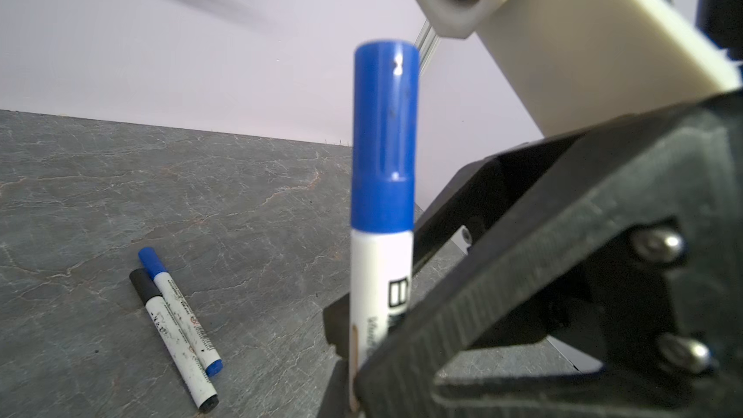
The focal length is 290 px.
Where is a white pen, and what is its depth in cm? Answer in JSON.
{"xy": [205, 396], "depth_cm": 22.1}
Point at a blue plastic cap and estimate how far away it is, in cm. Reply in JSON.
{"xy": [147, 256], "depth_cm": 28.3}
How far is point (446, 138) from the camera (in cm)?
70.2
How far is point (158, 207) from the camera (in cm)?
34.3
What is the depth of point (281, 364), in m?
0.278
